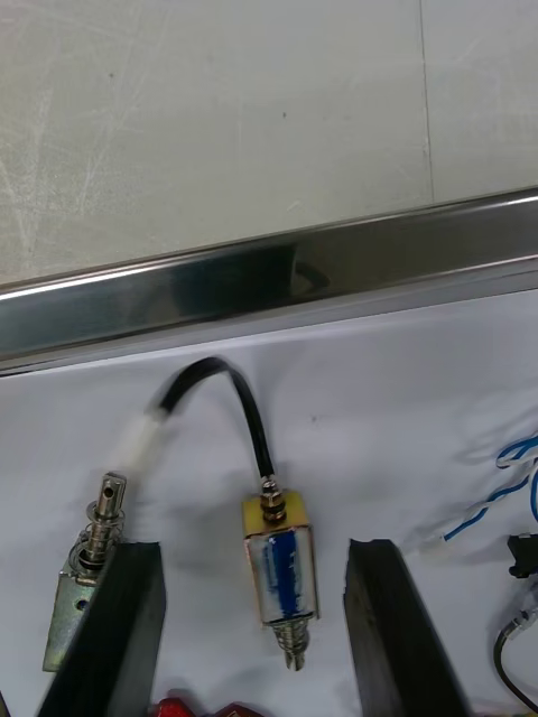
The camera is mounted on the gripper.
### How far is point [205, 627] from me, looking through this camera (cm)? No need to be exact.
12 cm

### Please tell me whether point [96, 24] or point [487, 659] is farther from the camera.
point [487, 659]

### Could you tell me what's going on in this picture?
Two dark gripper fingers reach in from the bottom over a white surface holding small metal parts with springs and plungers. One part has a yellowish top, a blue mark and a black cable curving away from it. Blue and white twisted wires lie at the right, something red peeks in at the bottom, and a shiny metal strip crosses the view.

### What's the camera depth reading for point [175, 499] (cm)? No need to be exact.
11 cm

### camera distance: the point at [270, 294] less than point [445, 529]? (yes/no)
yes

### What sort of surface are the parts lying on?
A plain white surface

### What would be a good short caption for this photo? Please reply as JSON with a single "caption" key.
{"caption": "Gripper fingers above small spring-loaded metal parts and wires"}

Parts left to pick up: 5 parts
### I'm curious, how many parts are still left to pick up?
There are 5 parts left to pick up.

